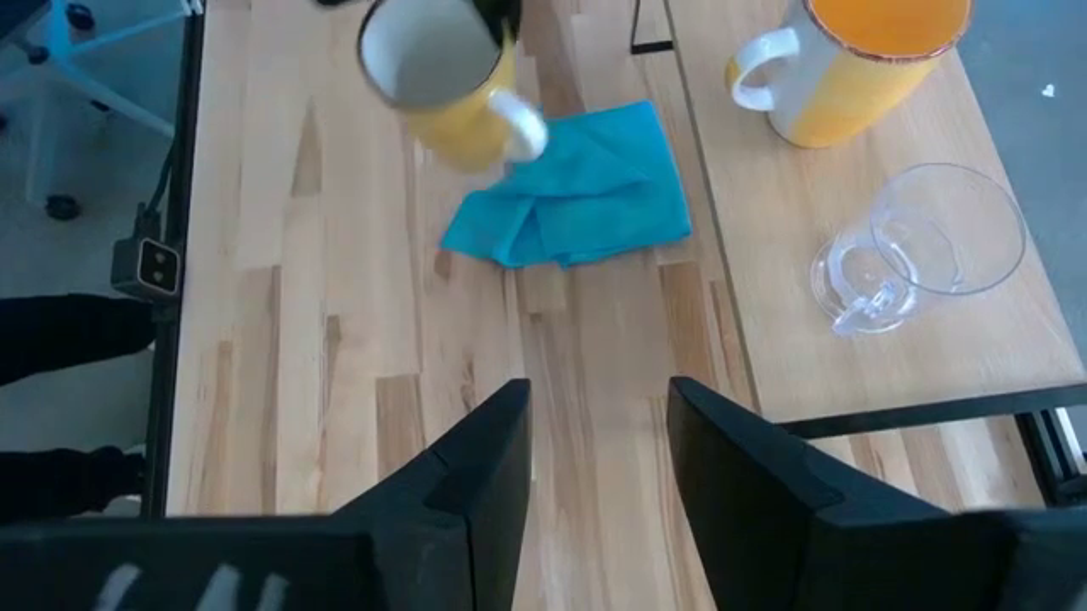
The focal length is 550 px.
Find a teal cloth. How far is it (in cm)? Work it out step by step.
Location: (586, 204)
Edge pixels: (453, 220), (675, 165)
Size in pixels = √((675 - 453)² + (220 - 165)²) = 229 px
Real size ≈ 22.0 cm
Depth = focal length · real size / size in pixels = 550 · 22.0 / 229 = 52.8 cm
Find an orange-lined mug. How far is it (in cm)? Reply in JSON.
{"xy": [867, 31], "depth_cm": 31.2}
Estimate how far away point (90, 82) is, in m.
1.463
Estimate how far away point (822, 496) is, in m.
0.062
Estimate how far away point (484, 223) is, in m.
0.520
